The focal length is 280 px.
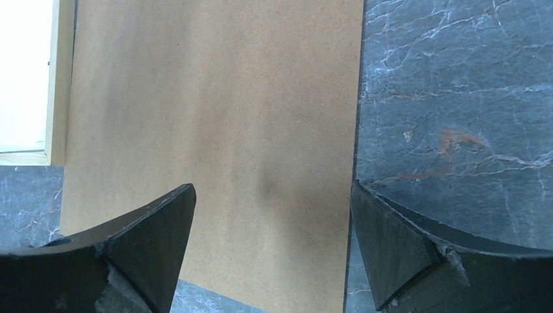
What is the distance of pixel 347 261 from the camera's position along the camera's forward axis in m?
0.15

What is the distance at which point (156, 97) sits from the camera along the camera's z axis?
9.17 inches

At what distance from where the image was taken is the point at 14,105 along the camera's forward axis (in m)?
0.37

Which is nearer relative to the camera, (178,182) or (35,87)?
(178,182)

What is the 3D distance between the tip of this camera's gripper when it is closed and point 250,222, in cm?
4.5

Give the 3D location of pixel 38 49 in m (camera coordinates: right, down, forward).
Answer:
(-0.289, -0.132, 0.342)

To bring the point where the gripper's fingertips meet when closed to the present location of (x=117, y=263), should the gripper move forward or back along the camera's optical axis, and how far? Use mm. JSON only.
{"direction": "back", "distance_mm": 73}

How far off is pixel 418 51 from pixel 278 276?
14.7 centimetres

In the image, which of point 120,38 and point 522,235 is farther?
point 120,38

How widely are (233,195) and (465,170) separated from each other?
0.435ft

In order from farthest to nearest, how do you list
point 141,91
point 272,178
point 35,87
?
point 35,87, point 141,91, point 272,178

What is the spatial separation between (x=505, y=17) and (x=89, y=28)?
1.140 feet

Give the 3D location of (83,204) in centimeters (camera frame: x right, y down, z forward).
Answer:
(-19.1, 4.7, 27.9)

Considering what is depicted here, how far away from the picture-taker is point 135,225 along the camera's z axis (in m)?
0.09

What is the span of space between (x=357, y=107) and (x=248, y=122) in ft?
0.23

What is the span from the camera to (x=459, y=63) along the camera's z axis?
13.3 centimetres

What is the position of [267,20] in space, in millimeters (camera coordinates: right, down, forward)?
(-5, -90, 185)

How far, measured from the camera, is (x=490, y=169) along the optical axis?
0.12 meters

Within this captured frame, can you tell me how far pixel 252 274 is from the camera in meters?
0.18

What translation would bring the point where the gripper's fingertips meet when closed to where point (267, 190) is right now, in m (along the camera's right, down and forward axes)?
(-0.003, 0.004, 0.028)

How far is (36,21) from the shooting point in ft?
1.14

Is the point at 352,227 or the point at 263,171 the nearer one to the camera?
the point at 352,227

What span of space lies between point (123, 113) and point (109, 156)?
43 millimetres

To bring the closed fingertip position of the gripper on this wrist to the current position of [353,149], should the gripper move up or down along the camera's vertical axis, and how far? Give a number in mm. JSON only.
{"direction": "up", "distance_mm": 21}

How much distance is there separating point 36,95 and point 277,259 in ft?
1.18

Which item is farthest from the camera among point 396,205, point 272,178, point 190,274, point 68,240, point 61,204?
point 61,204

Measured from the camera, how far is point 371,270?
0.12 meters
